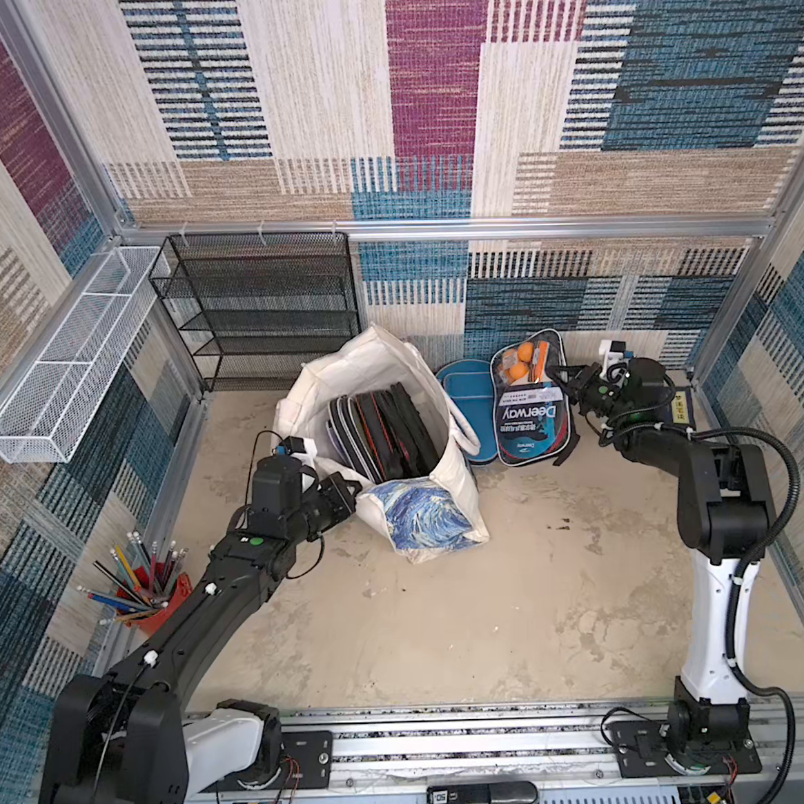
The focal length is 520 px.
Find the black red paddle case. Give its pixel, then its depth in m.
(386, 434), 0.917 m
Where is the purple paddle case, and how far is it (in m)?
(344, 430), 0.891 m
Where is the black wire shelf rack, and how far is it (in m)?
(244, 306), 1.110 m
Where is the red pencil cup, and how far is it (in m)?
(144, 589), 0.819 m
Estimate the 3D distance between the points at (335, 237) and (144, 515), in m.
0.664
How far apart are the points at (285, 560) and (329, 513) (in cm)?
12.7
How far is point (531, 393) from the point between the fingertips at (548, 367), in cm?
6.0
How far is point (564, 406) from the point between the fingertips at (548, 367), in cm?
9.4
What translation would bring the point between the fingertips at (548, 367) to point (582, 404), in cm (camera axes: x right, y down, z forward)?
5.1, 7.5, -5.2
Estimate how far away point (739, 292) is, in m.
1.066
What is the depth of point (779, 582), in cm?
92.0
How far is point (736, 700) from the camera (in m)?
0.654
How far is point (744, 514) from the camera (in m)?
0.615
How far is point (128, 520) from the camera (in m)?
0.982
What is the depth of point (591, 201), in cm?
94.3
